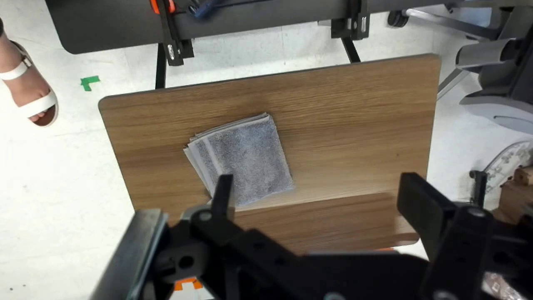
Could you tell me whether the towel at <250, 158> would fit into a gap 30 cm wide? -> Yes.
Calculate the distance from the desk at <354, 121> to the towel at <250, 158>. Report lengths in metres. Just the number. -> 0.215
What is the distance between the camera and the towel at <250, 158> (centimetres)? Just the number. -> 58.5
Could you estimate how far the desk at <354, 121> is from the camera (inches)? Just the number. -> 23.4
